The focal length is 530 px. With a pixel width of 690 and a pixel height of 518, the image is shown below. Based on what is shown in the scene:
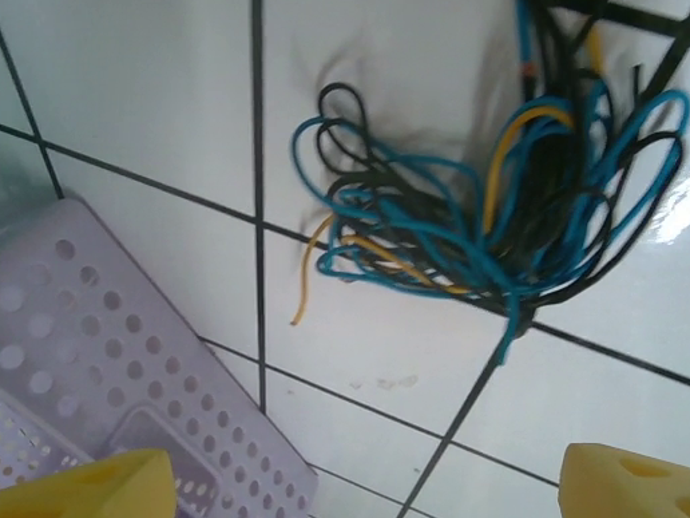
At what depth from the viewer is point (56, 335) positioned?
0.685 ft

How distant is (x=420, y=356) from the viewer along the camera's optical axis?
217 mm

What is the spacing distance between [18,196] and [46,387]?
10.2 centimetres

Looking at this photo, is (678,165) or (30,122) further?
(30,122)

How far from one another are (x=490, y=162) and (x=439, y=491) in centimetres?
21.9

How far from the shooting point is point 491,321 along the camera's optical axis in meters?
0.187

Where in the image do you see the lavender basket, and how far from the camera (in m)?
(87,354), 0.219 m

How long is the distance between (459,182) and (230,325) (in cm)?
14.8

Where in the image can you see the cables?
[502,205]

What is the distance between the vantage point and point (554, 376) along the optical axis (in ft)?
0.636

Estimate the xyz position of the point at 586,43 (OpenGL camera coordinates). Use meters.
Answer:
(0.054, 0.048, -0.117)

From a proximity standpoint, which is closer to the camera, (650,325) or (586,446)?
(586,446)

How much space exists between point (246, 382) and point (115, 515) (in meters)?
0.222

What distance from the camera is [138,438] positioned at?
23.3 cm

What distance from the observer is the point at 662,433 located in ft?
0.629

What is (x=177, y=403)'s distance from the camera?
0.839ft

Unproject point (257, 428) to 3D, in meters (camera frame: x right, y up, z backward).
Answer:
(-0.051, -0.098, -0.303)

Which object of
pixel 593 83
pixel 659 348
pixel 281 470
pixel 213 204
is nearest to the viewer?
pixel 593 83

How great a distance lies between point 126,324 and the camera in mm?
239
